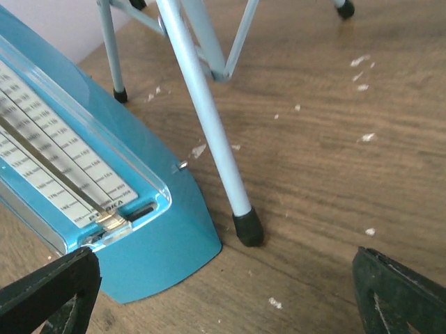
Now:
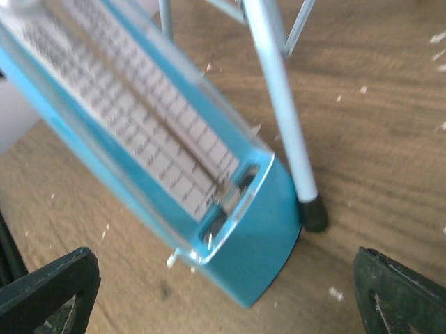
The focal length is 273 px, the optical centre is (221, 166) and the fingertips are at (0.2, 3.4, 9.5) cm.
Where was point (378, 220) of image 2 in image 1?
[311, 228]
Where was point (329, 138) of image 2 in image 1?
[268, 154]
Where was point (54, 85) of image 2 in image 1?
out of view
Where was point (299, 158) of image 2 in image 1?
[230, 174]
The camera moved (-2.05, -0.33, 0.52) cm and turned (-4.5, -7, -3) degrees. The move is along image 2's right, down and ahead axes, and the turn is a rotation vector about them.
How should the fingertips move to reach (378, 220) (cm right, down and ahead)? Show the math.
Same point in image 1: (311, 228)
Lens distortion: small
Corrected for the turn = (311, 228) rotated by (4.5, 7, 3) degrees = (345, 214)
Shift in x = 345 − 378 = -33 px
Pixels from centre = 345 − 221 = 124 px
Depth = (focal length × move right − pixels from centre × move ahead) / shift = (273 × (-2.05) − 124 × 0.52) / (-33) = (-559.65 − 64.48) / (-33) = -624.13 / (-33) = 18.9 cm
Right of the camera = (x − centre x) × depth / focal length = (378 − 221) × 18.9 / 273 = 10.9 cm
Down from the camera = (y − centre y) × depth / focal length = (220 − 166) × 18.9 / 273 = 3.7 cm
Offset = (right, down, depth) − fingertips = (10.9, 3.7, 18.9) − (0.2, 3.4, 9.5) = (10.7, 0.3, 9.4) cm
Between the fingers? no
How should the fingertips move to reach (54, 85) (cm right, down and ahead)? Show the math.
Same point in image 1: out of view, so can't triangulate
Depth ≈ 10.6 cm
Right of the camera = (x − centre x) × depth / focal length = (54 − 221) × 10.6 / 273 = -6.5 cm
Down from the camera = (y − centre y) × depth / focal length = (85 − 166) × 10.6 / 273 = -3.1 cm
Offset = (right, down, depth) − fingertips = (-6.5, -3.1, 10.6) − (0.2, 3.4, 9.5) = (-6.7, -6.5, 1.1) cm
Between the fingers? no
